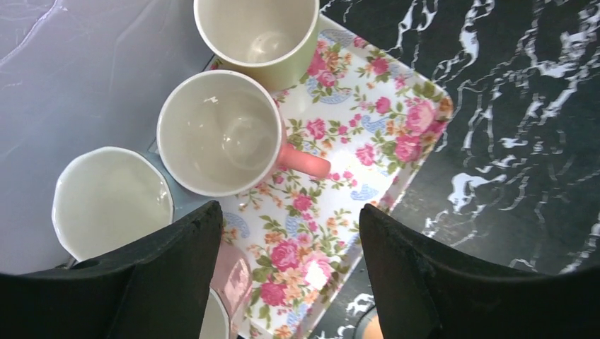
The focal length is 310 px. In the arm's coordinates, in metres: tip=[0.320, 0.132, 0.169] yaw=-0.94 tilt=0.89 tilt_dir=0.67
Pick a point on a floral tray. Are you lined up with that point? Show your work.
Floral tray: at (396, 134)
Going straight down, the gripper lands at: (298, 192)
Gap right in the image: about 0.093 m
Gap up in the image: about 0.056 m
Image right, in the arm's axes = (cos(yaw), sin(yaw)) = (cos(-0.94), sin(-0.94)) = (0.590, -0.808)
Image up, in the arm's axes = (-sin(yaw), cos(yaw)) = (0.808, 0.590)
Move = gap right * image right + gap up * image up = 0.093 * (0.590, -0.808) + 0.056 * (0.808, 0.590) = (0.100, -0.042) m
Target = tip + move = (0.320, 0.132) + (0.100, -0.042) = (0.420, 0.090) m
Distance to move = sqrt(0.100^2 + (-0.042)^2) = 0.108 m
Lined up (within 0.02 m)? 0.108 >= 0.02, so no
